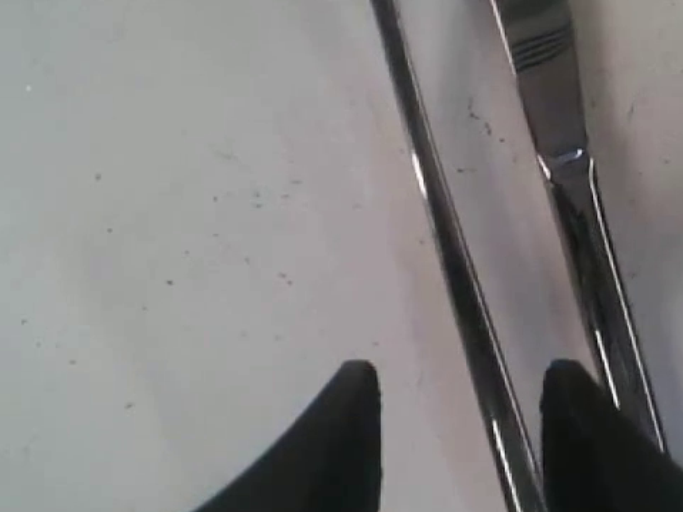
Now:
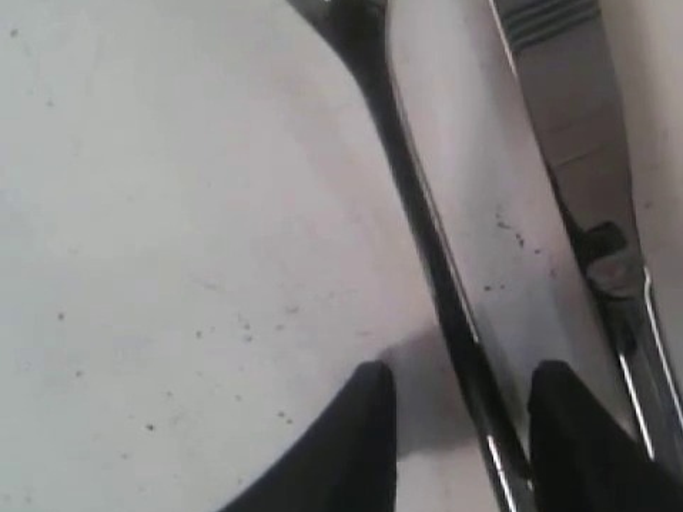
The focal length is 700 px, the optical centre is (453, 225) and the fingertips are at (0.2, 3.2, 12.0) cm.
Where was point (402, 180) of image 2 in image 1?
[398, 79]
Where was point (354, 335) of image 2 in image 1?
[348, 206]
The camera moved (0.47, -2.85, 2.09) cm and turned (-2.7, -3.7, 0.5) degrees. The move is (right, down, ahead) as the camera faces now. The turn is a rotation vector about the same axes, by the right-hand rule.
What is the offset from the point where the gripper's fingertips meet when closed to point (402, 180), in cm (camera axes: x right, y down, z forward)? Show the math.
Match in image 1: (398, 79)
Lens distortion: small
With the camera's turn undone = (398, 79) rotated by (2.7, 3.7, -0.5) degrees = (442, 45)
Shift in y = 45 - 180 = -135 px
Pixels from centre = 45 - 225 = -180 px
Depth = (focal length * move down - pixels from centre * move ahead) / shift = (700 * (-2.85) - (-180) * 2.09) / (-135) = (-1995 - (-376.2)) / (-135) = -1618.8 / (-135) = 12.0 cm
Right of the camera = (x - centre x) * depth / focal length = (402 - 453) * 12.0 / 700 = -0.9 cm
Down from the camera = (y - centre y) * depth / focal length = (180 - 225) * 12.0 / 700 = -0.8 cm
Offset = (right, down, depth) - fingertips = (-0.9, -0.8, 12.0) - (0.2, 3.2, 12.0) = (-1.1, -4.0, 0.0) cm
Would closing now pinch that exact spot? no
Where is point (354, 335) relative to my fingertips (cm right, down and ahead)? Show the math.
Match in image 1: (348, 206)
Lens distortion: small
With the camera's turn undone = (348, 206) rotated by (2.7, 3.7, -0.5) degrees = (393, 174)
Shift in y = 174 - 335 = -161 px
Pixels from centre = 174 - 225 = -51 px
Depth = (focal length * move down - pixels from centre * move ahead) / shift = (700 * (-2.85) - (-51) * 2.09) / (-161) = (-1995 - (-106.59)) / (-161) = -1888.41 / (-161) = 11.7 cm
Right of the camera = (x - centre x) * depth / focal length = (354 - 453) * 11.7 / 700 = -1.7 cm
Down from the camera = (y - centre y) * depth / focal length = (335 - 225) * 11.7 / 700 = 1.8 cm
Offset = (right, down, depth) - fingertips = (-1.7, 1.8, 11.7) - (0.2, 3.2, 12.0) = (-1.9, -1.4, -0.3) cm
Would closing now pinch that exact spot? maybe
